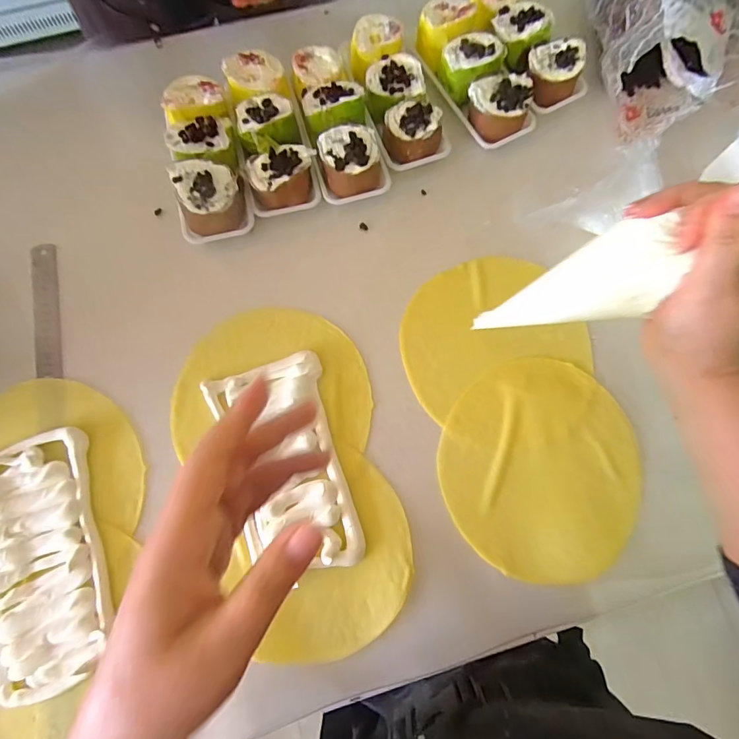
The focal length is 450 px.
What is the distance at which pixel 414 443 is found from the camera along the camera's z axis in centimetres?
47.2

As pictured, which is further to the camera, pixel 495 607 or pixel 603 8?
pixel 603 8

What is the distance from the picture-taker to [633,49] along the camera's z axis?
1.542 ft

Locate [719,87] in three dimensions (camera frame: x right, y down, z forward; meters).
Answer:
(0.374, -0.301, 0.483)

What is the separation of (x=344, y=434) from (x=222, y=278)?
22.4 cm

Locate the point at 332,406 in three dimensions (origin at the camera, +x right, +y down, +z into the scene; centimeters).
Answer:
(-3.9, 3.9, 47.6)

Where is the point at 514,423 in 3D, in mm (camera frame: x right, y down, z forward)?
(153, 57, 478)

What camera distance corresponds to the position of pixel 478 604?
428mm

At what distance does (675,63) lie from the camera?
1.616 ft

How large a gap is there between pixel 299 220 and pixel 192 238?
122 mm

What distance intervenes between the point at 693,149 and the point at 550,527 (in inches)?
18.93

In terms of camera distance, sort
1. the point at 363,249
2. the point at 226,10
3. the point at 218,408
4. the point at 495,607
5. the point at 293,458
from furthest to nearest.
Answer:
the point at 226,10, the point at 363,249, the point at 218,408, the point at 495,607, the point at 293,458

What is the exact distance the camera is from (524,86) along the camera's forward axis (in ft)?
1.71

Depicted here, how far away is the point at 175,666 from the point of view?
16.7 centimetres

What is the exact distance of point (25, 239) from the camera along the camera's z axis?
538 millimetres

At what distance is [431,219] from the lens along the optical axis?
53.4cm

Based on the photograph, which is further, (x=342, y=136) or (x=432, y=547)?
(x=342, y=136)

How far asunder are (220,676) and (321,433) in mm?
296

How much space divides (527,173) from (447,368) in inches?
10.33

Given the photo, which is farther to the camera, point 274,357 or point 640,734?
point 274,357

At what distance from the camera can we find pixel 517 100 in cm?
51.2

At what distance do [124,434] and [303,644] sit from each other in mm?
273

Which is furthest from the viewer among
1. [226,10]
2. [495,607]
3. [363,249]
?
[226,10]
